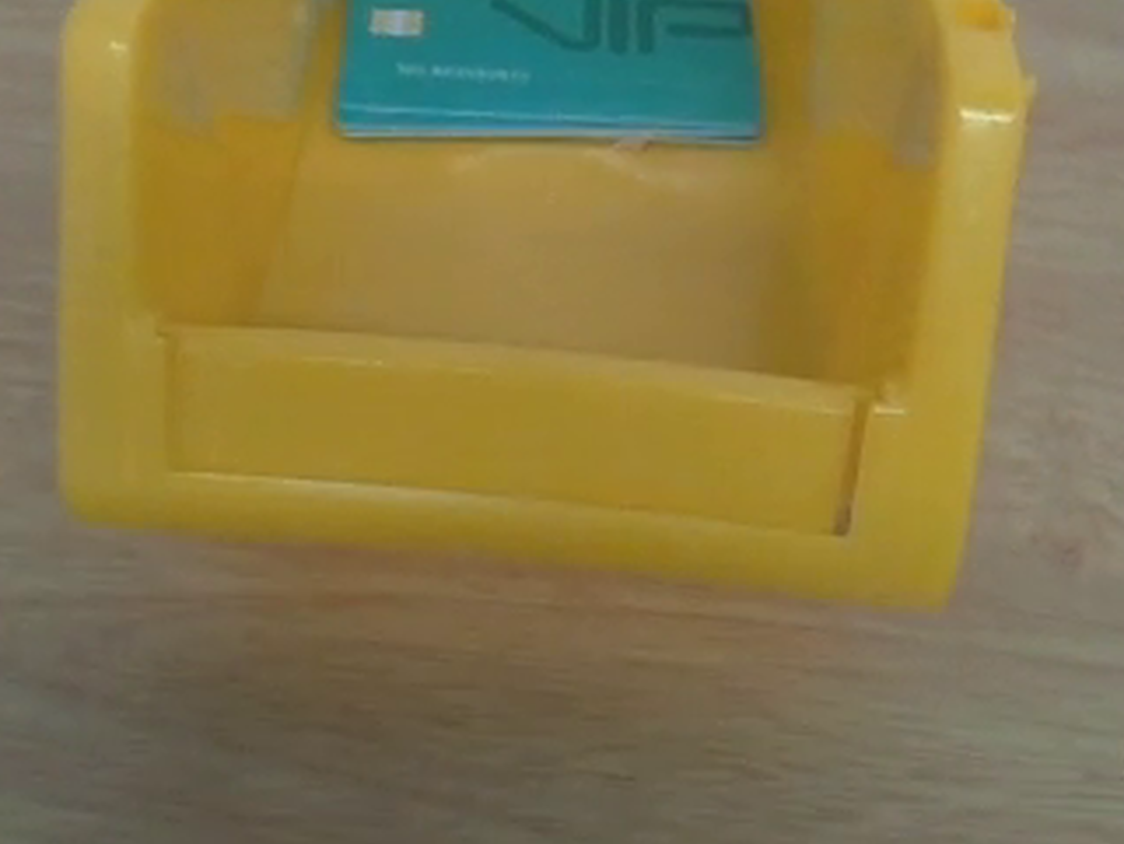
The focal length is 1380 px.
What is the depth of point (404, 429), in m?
0.179
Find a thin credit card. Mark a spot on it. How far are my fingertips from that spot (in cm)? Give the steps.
Where the fingertips would meet: pixel (506, 710), depth ≈ 9.5 cm
Thin credit card: pixel (463, 43), depth ≈ 28.6 cm
Forward = object depth - fingertip depth = 28.6 - 9.5 = 19.1 cm
Right of the fingertips ≈ -0.7 cm
Down from the fingertips ≈ -7.1 cm
Distance = √(forward² + right² + down²) = √(19.1² + (-0.7)² + (-7.1)²) = 20.4 cm
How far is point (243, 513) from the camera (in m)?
0.182
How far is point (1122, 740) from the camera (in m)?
0.191
